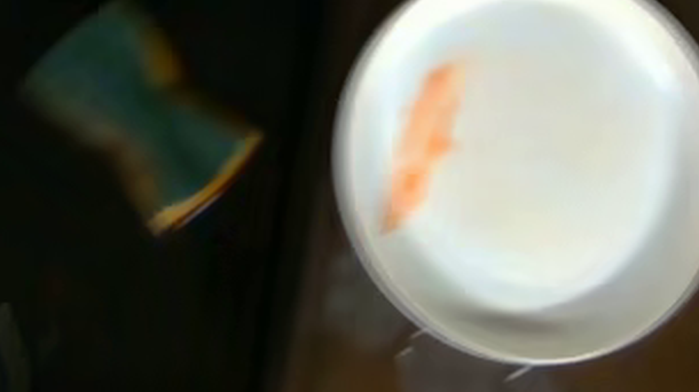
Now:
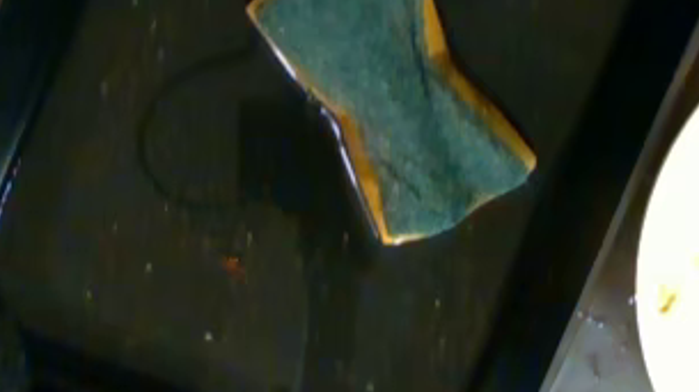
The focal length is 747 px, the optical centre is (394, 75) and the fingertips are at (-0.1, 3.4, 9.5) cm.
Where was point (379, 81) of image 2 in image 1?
[125, 108]
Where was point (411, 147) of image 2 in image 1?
[163, 148]
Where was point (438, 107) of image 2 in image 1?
[176, 116]
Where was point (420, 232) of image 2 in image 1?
[182, 203]
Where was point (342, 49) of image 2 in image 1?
[93, 92]
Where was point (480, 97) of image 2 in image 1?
[213, 105]
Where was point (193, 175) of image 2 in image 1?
[4, 207]
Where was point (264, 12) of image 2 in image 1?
[34, 79]
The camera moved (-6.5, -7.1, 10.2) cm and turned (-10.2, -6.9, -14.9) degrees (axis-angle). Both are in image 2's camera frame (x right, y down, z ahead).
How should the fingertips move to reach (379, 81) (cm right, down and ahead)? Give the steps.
Match in image 1: (125, 108)
Lens distortion: small
Corrected for the turn = (125, 108) rotated by (10.2, 6.9, 14.9) degrees = (236, -81)
Shift in y = -81 - 81 = -162 px
Pixels from centre = -81 - 75 = -156 px
Depth = (focal length * move down - pixels from centre * move ahead) / shift = (747 * (-7.1) - (-156) * 10.2) / (-162) = (-5303.7 - (-1591.2)) / (-162) = -3712.5 / (-162) = 22.9 cm
Right of the camera = (x - centre x) * depth / focal length = (379 - 394) * 22.9 / 747 = -0.5 cm
Down from the camera = (y - centre y) * depth / focal length = (81 - 75) * 22.9 / 747 = 0.2 cm
Offset = (right, down, depth) - fingertips = (-0.5, 0.2, 22.9) - (-0.1, 3.4, 9.5) = (-0.4, -3.2, 13.4) cm
Between the fingers? no
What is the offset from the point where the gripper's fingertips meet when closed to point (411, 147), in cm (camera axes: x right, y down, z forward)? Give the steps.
Match in image 1: (163, 148)
Lens distortion: small
Corrected for the turn = (163, 148) rotated by (10.2, 6.9, 14.9) degrees = (263, -33)
Shift in y = -33 - 147 = -180 px
Pixels from centre = -33 - 75 = -108 px
Depth = (focal length * move down - pixels from centre * move ahead) / shift = (747 * (-7.1) - (-108) * 10.2) / (-180) = (-5303.7 - (-1101.6)) / (-180) = -4202.1 / (-180) = 23.3 cm
Right of the camera = (x - centre x) * depth / focal length = (411 - 394) * 23.3 / 747 = 0.5 cm
Down from the camera = (y - centre y) * depth / focal length = (147 - 75) * 23.3 / 747 = 2.2 cm
Offset = (right, down, depth) - fingertips = (0.5, 2.2, 23.3) - (-0.1, 3.4, 9.5) = (0.6, -1.2, 13.8) cm
Between the fingers? no
